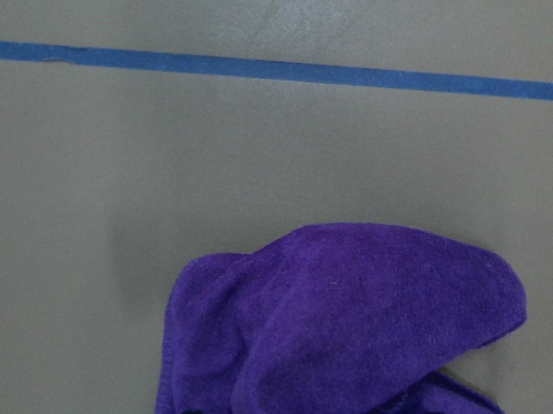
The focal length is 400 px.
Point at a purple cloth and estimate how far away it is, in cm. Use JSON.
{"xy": [339, 318], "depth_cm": 16.2}
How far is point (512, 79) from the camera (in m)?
0.222
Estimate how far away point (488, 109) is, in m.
0.221
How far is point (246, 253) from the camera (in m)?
0.212
